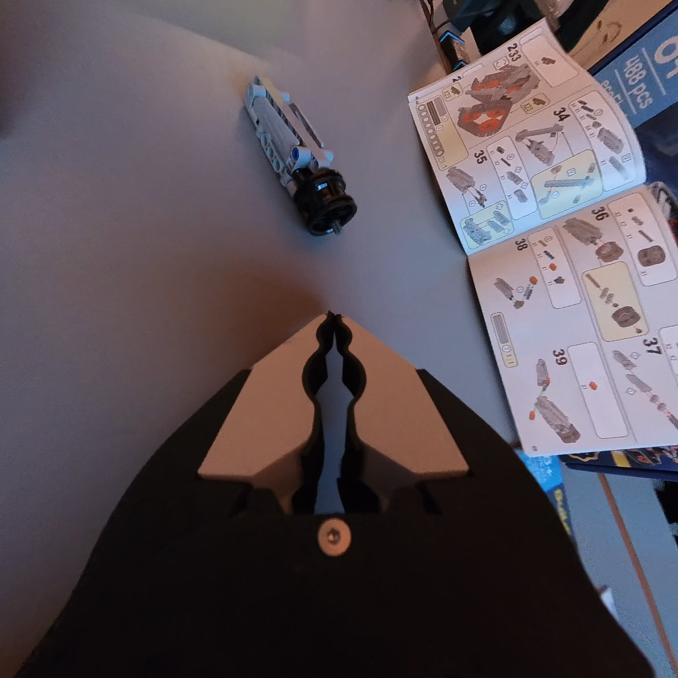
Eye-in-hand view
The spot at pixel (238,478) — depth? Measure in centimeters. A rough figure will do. Around 6 centimeters.
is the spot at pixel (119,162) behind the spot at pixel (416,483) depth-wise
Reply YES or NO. YES
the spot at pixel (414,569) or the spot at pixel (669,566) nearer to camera I'd say the spot at pixel (414,569).
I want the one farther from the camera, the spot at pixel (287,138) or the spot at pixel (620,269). The more distant is the spot at pixel (620,269).
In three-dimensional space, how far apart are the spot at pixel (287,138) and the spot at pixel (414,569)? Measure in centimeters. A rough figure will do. Close to 18 centimeters.
